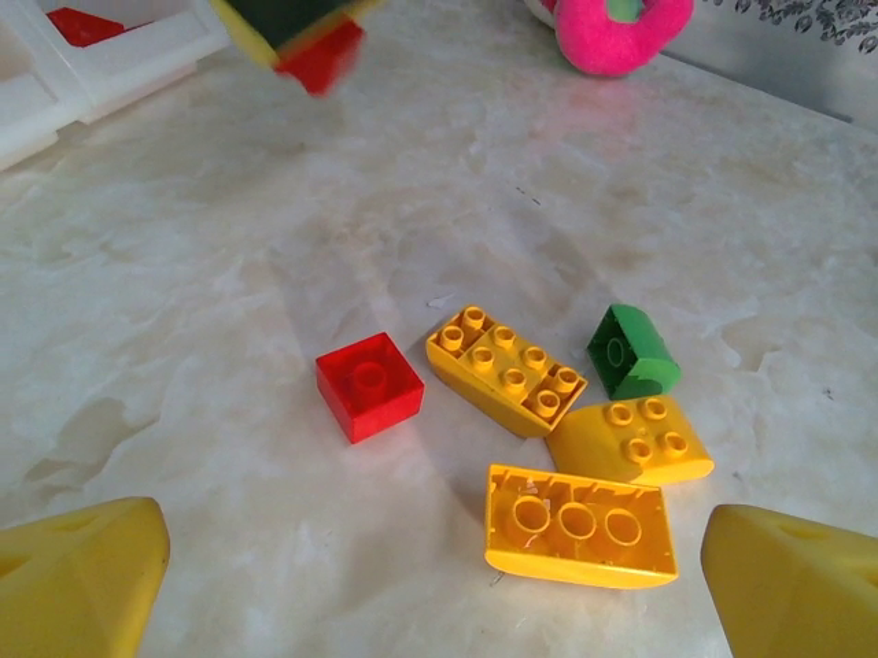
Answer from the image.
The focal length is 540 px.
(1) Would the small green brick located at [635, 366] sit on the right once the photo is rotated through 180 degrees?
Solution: no
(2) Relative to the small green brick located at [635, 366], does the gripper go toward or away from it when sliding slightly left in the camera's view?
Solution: away from
